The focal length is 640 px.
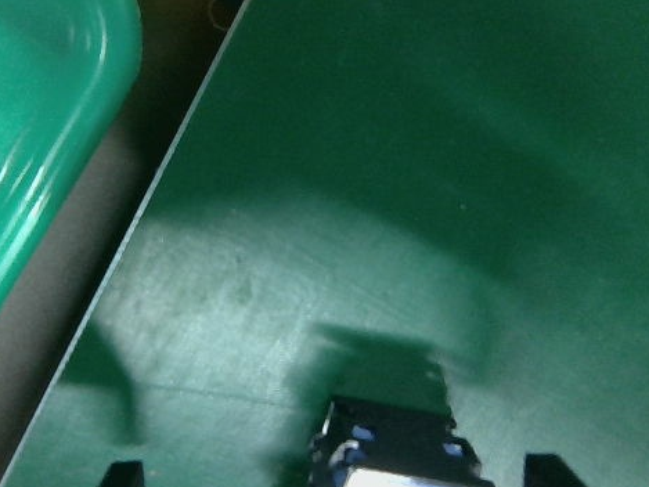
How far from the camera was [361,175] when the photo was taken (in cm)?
13.8

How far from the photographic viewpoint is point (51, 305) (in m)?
0.209

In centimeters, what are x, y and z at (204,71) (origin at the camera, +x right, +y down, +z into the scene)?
(-3.6, -5.2, 19.1)

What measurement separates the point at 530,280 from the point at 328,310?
4.7 centimetres

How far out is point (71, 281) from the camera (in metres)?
0.207

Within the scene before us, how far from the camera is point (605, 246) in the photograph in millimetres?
152

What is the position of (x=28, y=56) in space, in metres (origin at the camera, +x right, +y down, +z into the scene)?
(-0.083, -0.053, 0.176)

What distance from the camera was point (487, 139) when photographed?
0.459 ft

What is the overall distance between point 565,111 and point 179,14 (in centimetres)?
11.0

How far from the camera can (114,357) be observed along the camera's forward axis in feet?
0.472

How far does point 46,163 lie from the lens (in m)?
0.164

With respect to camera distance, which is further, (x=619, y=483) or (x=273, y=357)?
(x=619, y=483)

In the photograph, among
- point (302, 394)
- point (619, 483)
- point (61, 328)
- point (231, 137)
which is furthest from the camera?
point (61, 328)

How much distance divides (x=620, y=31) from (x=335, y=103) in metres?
0.060

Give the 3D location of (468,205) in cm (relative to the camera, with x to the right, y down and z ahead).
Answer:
(3.2, -0.8, 14.4)

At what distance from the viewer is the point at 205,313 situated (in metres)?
0.144

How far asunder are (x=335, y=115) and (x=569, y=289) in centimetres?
6.9

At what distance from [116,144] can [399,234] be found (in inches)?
3.91

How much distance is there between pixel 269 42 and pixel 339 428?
3.42 inches

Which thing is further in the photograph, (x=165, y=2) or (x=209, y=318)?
(x=165, y=2)

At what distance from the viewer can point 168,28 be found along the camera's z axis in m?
0.186

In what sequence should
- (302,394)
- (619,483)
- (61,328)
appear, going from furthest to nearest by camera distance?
1. (61,328)
2. (619,483)
3. (302,394)

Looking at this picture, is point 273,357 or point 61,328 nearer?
point 273,357
